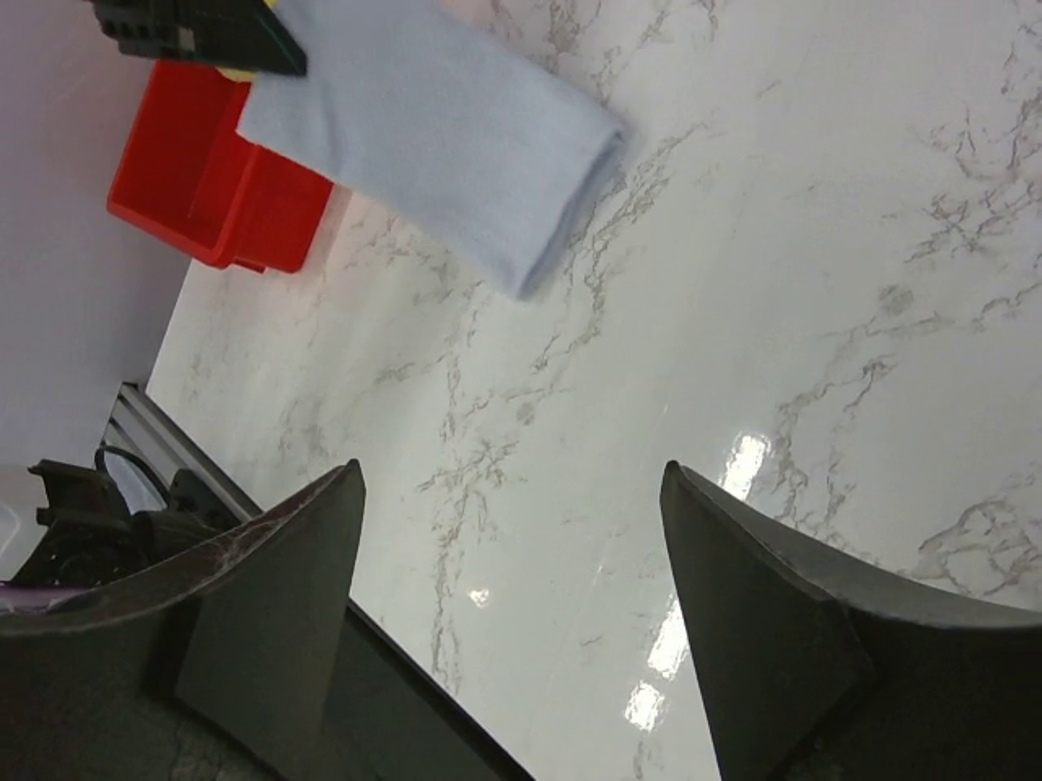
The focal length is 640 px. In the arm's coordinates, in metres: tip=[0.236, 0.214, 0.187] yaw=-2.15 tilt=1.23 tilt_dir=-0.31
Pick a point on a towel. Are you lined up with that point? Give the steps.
Towel: at (414, 109)
Going straight down, the gripper lands at: (750, 522)
Gap right in the image ≈ -0.158 m
Gap up in the image ≈ 0.259 m
Image right, in the arm's axes = (cos(yaw), sin(yaw)) = (cos(-2.15), sin(-2.15)) = (-0.547, -0.837)
Image up, in the arm's axes = (-sin(yaw), cos(yaw)) = (0.837, -0.547)
Move = gap right × image right + gap up × image up = -0.158 × (-0.547, -0.837) + 0.259 × (0.837, -0.547) = (0.303, -0.009) m
New position = tip + move = (0.236, 0.214) + (0.303, -0.009) = (0.539, 0.205) m
Length of the move = √(0.303² + (-0.009)²) = 0.303 m
Lined up (within 0.02 m)? 0.303 ≥ 0.02, so no
